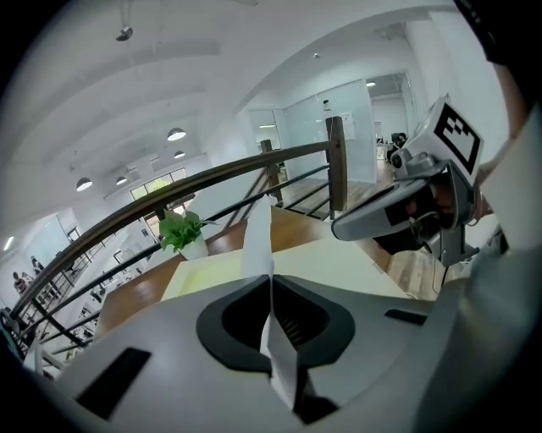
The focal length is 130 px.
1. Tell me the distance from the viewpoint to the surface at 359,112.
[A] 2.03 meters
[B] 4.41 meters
A
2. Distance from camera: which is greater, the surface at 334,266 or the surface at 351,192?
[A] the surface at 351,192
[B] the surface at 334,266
A
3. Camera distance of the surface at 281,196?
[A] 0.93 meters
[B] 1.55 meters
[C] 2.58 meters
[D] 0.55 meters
C
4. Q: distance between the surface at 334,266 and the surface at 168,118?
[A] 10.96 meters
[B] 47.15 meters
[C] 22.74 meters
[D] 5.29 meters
D
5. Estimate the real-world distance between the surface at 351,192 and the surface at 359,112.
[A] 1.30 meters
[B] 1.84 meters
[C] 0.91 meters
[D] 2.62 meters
B
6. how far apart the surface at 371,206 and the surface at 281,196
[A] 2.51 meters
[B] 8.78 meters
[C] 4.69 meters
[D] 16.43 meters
A
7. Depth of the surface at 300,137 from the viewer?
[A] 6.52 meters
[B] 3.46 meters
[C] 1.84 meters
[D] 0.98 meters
B
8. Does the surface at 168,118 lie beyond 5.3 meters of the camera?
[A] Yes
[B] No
B
